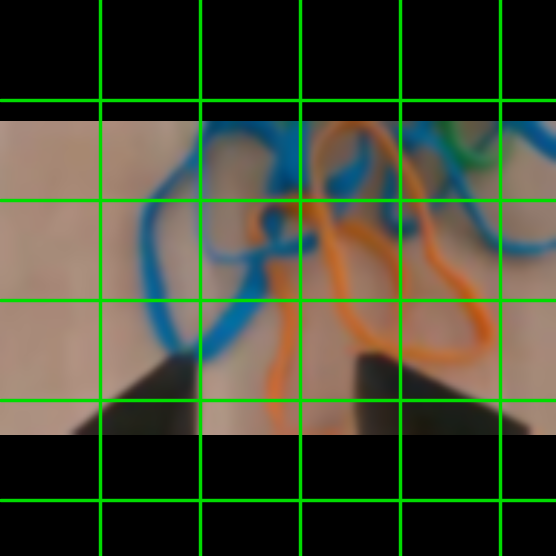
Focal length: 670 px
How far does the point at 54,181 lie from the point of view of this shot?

19.3 centimeters

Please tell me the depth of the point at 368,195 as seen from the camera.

19.4 centimeters

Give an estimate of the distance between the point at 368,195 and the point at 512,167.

4.3 centimeters

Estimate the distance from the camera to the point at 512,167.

19.9 centimeters

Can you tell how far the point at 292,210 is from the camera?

19.0 centimeters

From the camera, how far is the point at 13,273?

18.2 centimeters

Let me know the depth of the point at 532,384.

17.7 centimeters

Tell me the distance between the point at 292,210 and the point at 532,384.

7.8 centimeters

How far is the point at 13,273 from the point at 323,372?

9.0 centimeters

